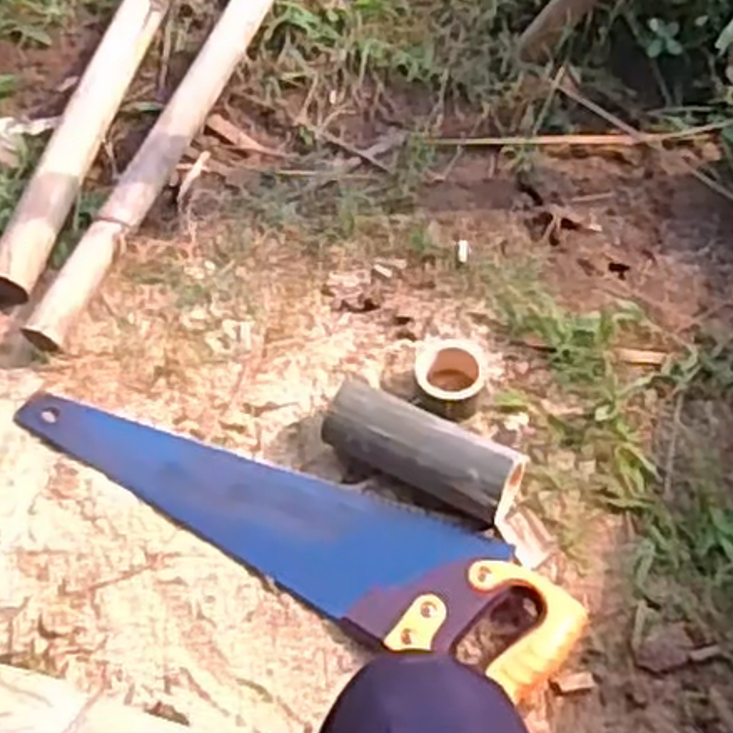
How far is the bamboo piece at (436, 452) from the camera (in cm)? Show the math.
Opposite edges: (326, 407), (517, 494)
Physical size ≈ 17.7 cm
Size in the image = √((517 − 326)² + (494 − 407)²) = 210 px
Focal length ≈ 1070 px
Depth = focal length × physical size / size in the image = 1070 × 17.7 / 210 = 90.2 cm
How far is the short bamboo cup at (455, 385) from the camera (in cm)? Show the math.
Opposite edges: (451, 339), (451, 420)
Physical size ≈ 7.4 cm
Size in the image = 420 − 339 = 81 px
Depth = focal length × physical size / size in the image = 1070 × 7.4 / 81 = 97.8 cm
